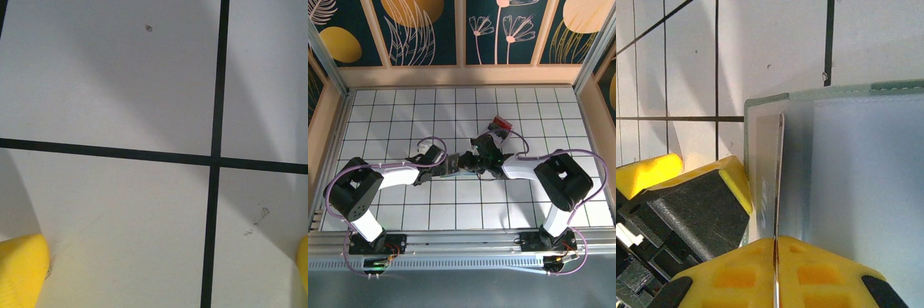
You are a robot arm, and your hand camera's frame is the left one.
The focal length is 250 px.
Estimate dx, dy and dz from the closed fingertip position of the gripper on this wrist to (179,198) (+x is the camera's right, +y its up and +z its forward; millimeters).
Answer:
(3, 18, 5)

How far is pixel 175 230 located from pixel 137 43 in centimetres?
8.0

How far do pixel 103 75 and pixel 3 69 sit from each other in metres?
0.044

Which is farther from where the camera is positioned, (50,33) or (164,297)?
(50,33)

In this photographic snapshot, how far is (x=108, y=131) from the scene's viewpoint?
105 mm

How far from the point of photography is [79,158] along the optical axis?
104 millimetres

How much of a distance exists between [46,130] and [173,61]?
0.197 feet

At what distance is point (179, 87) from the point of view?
0.347ft

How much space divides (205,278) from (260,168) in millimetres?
47

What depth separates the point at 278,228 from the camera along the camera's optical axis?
9.4 cm

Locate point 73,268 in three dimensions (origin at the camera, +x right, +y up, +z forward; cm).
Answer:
(-3.1, -4.4, 9.8)

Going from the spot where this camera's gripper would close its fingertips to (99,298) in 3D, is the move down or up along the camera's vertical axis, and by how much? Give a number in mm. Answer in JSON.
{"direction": "down", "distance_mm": 19}

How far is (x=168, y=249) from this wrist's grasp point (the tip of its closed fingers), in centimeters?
0.3

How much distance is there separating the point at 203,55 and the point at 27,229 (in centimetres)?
10.1

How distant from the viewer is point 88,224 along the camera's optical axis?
3.94 inches

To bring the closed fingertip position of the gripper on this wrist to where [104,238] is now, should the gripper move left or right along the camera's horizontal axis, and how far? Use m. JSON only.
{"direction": "left", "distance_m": 0.026}

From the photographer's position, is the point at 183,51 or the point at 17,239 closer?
the point at 17,239

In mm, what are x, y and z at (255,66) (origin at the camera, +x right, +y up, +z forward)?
(43, 37, 104)

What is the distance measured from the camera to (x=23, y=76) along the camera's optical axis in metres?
0.112

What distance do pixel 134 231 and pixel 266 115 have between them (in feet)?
0.230

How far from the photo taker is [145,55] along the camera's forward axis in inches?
4.30

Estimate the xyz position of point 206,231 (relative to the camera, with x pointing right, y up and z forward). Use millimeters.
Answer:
(20, -30, 96)

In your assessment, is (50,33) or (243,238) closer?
(243,238)

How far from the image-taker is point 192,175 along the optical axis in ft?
0.327

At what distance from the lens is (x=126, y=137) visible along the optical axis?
0.342 feet
